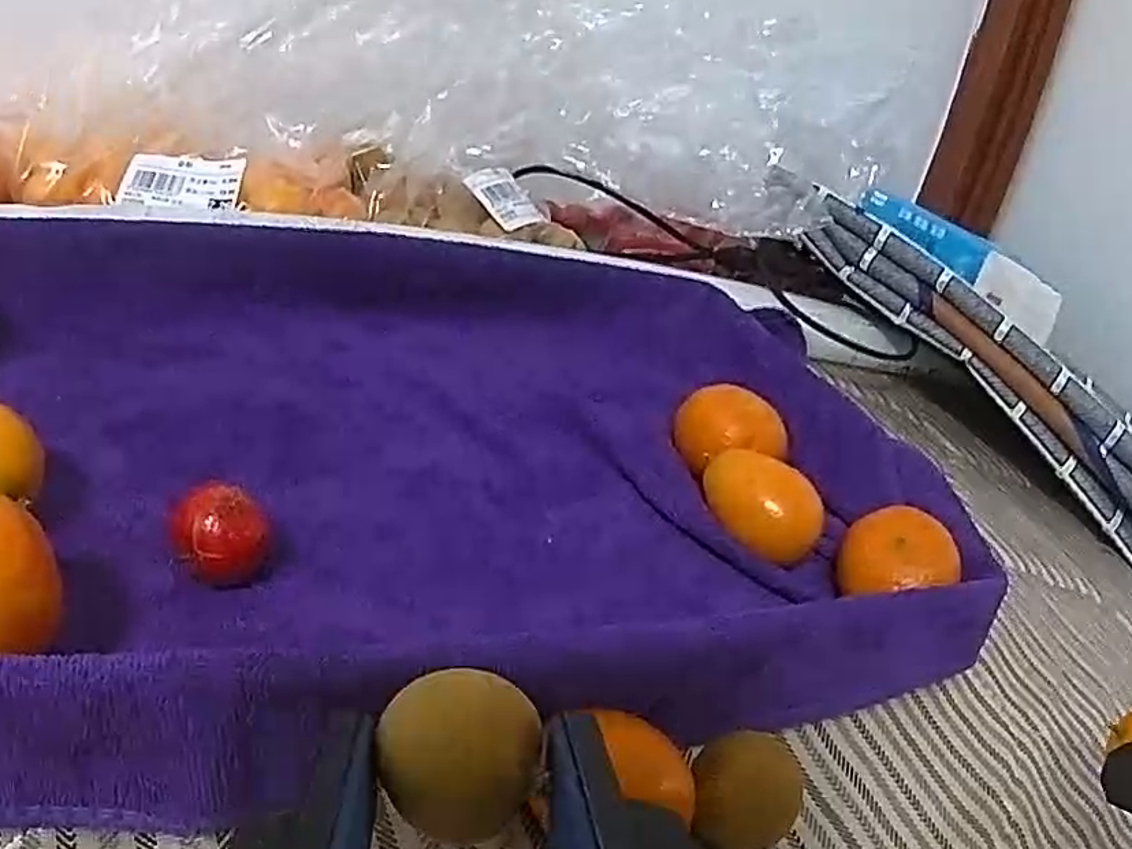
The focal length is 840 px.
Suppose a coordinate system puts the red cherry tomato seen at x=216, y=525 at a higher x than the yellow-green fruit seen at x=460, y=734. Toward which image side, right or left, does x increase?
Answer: Left
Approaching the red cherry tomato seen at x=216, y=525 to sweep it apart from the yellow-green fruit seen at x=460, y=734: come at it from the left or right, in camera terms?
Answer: Right
